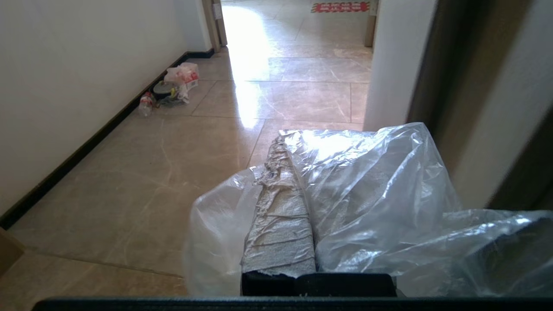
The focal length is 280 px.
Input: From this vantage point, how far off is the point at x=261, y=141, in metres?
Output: 1.242 metres
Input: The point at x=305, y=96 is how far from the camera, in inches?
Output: 60.2 inches
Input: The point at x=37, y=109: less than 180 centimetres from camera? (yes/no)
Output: yes
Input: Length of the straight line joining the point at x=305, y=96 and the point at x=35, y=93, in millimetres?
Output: 1171 millimetres
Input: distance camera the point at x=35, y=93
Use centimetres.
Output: 104.6 centimetres
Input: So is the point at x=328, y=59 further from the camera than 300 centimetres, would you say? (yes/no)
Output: no
